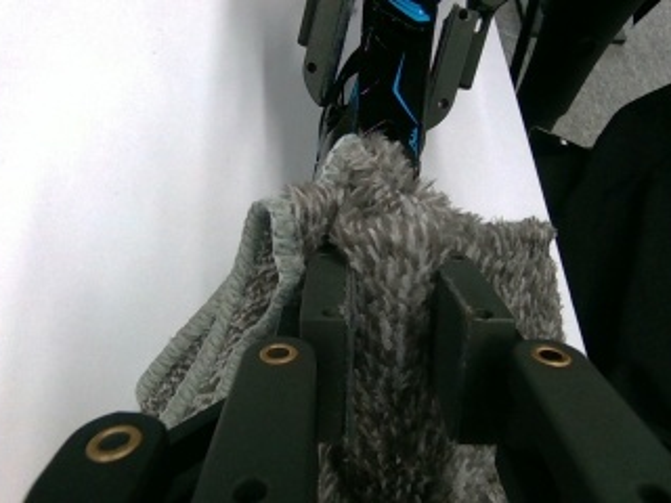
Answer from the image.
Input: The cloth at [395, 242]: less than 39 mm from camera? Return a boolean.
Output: False
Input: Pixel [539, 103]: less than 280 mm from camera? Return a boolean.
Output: False
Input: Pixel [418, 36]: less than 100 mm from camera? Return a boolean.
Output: False
